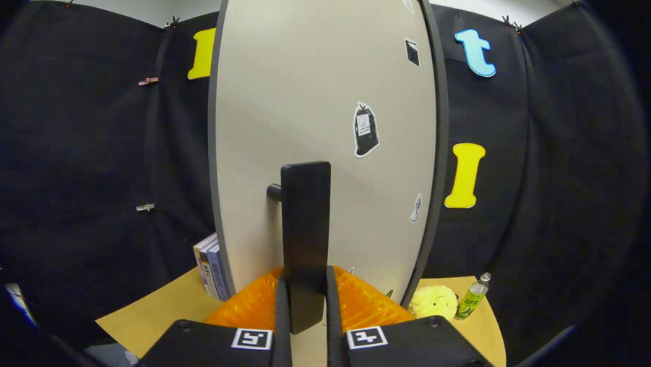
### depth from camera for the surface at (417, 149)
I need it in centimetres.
30.4 cm.

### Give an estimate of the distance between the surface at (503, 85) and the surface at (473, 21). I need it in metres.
0.368 m.

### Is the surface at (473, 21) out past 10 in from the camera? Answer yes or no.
Yes.

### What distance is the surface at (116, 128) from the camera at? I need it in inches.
27.9 in.

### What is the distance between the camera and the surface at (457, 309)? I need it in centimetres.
56.6 cm.

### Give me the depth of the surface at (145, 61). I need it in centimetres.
74.7 cm.

